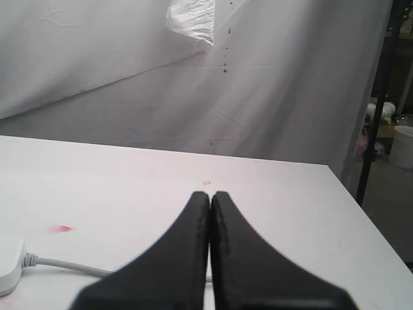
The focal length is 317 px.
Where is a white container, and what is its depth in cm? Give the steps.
Pixel: (403, 145)
Endpoints: (401, 125), (401, 167)
Size in pixels = 167 − 125 = 42 px
Physical size ≈ 32.9 cm
Depth = focal length × physical size ÷ size in pixels = 317 × 32.9 ÷ 42 = 248.3 cm
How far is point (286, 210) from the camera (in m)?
0.535
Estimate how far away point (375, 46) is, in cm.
104.6
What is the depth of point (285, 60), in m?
1.017
